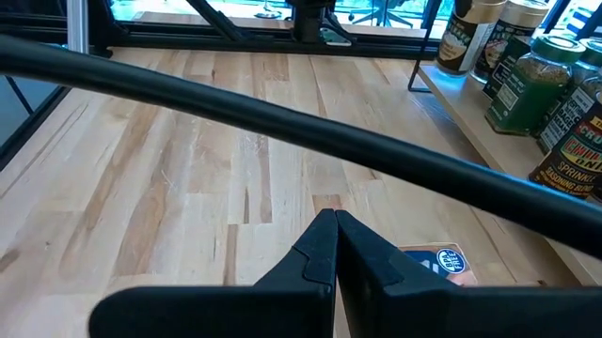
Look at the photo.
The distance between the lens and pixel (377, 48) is 61.4 cm.
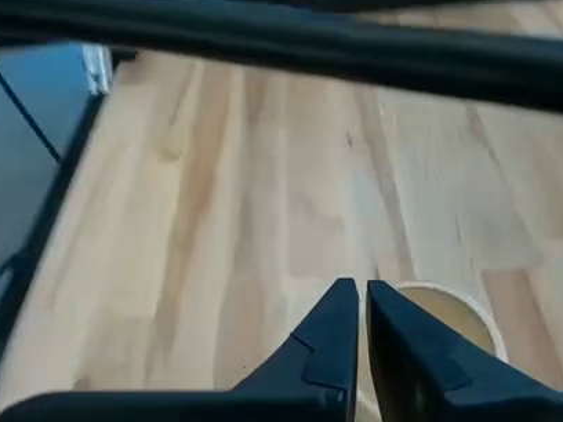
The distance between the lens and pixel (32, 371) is 29.5 cm.
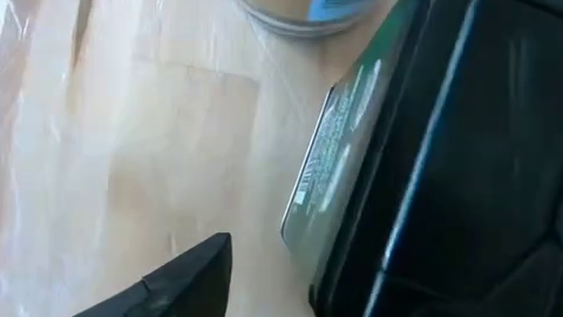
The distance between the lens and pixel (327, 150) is 8.9 cm.
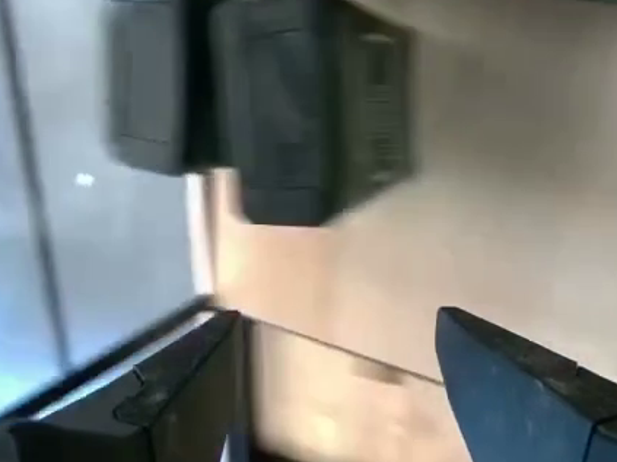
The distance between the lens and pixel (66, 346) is 180.4 cm.
